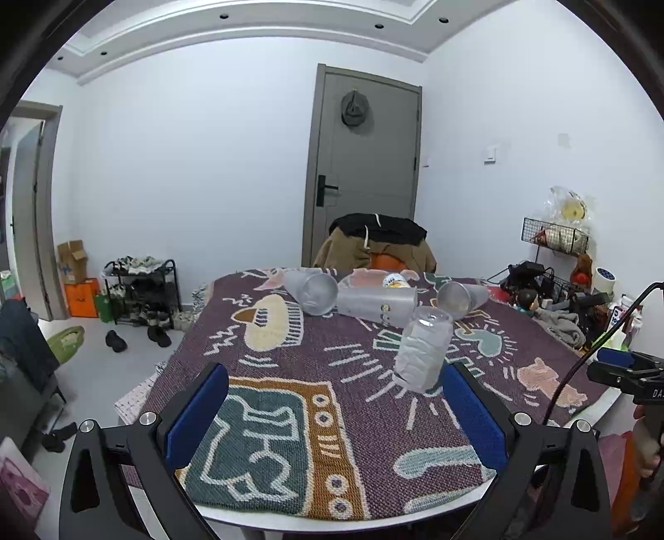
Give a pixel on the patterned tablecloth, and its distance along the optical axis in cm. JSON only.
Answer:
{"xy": [291, 398], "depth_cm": 28.7}

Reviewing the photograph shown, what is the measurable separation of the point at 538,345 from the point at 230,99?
2162 mm

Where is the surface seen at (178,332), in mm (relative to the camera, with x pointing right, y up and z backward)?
(-1166, -326, -1638)

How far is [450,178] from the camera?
1.461 meters

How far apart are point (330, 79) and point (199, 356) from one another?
2.026 m

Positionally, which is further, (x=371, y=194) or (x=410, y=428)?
(x=371, y=194)

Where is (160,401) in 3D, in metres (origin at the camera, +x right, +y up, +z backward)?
(-0.215, -0.139, -0.239)

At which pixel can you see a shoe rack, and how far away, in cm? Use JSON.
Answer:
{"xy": [141, 286], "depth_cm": 154.5}

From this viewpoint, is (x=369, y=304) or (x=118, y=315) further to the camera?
(x=118, y=315)

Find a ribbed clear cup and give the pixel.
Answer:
(422, 349)

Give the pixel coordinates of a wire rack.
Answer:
[556,241]

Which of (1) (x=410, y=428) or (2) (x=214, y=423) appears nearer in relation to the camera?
(2) (x=214, y=423)

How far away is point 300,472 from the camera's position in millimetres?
193

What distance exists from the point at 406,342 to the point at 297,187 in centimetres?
168.6

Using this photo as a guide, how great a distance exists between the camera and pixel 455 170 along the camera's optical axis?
138.9cm

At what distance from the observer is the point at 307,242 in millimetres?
1897

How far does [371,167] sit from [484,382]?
181.6 centimetres

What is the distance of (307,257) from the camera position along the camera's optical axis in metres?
1.936

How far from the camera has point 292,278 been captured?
22.21 inches

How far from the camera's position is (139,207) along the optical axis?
1.500 metres

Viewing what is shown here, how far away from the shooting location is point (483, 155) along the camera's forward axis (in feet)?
3.661
